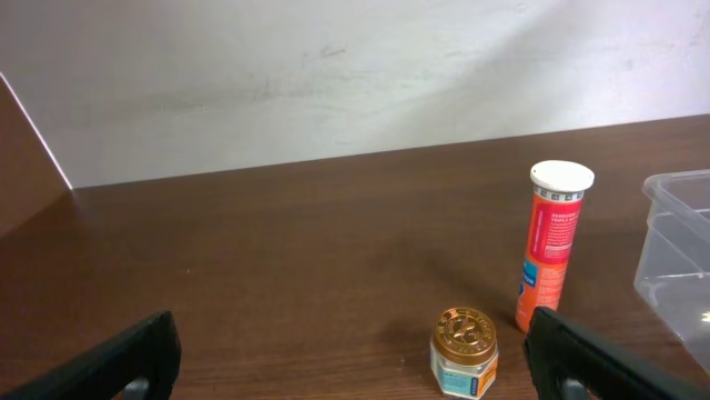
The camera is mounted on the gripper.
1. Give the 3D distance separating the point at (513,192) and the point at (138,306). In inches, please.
17.8 inches
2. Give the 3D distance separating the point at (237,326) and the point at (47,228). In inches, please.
17.2 inches
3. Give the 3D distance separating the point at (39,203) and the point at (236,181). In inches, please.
13.8 inches
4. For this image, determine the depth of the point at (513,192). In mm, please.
461 millimetres
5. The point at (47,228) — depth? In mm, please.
548 millimetres
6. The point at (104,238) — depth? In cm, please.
49.7 centimetres
